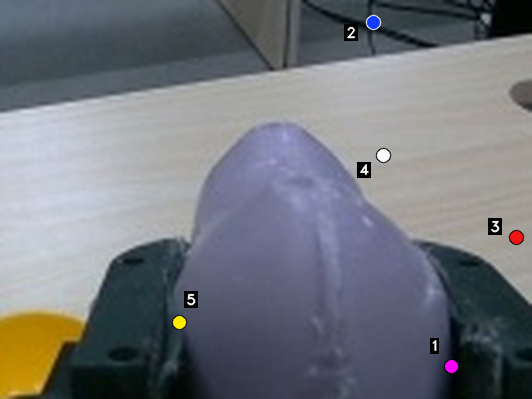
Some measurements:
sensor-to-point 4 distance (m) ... 0.450
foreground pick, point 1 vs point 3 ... point 1
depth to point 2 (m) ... 2.181
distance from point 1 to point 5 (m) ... 0.031
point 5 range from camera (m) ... 0.085
